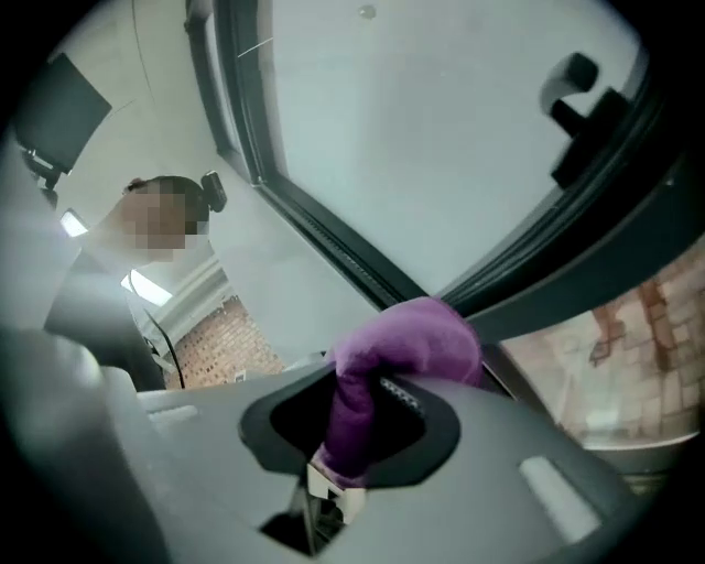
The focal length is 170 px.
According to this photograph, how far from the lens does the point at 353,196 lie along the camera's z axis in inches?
15.01

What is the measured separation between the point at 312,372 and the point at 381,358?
40mm

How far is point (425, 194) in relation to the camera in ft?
0.826

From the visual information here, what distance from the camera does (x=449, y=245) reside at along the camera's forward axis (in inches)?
10.95

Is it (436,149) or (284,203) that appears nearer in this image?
(436,149)

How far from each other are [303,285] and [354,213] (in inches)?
9.92

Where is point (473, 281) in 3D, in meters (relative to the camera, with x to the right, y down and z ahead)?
(0.208, 0.003, 0.254)

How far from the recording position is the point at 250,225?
1.909 ft

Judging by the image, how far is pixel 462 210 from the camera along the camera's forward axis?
225mm

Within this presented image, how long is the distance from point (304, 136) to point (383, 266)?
1.331ft

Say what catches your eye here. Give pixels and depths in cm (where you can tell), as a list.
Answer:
- black window handle (582, 71)
- cloth (410, 339): 9.4 cm

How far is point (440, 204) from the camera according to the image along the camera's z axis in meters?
0.245

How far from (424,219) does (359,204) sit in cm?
16.9

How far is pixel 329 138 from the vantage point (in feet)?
1.001

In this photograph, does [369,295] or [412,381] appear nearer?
[412,381]

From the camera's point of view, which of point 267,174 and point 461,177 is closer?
point 461,177

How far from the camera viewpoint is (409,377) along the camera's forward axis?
8.2 centimetres

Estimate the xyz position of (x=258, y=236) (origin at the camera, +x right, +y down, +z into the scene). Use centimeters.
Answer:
(-35.4, -16.2, 55.8)
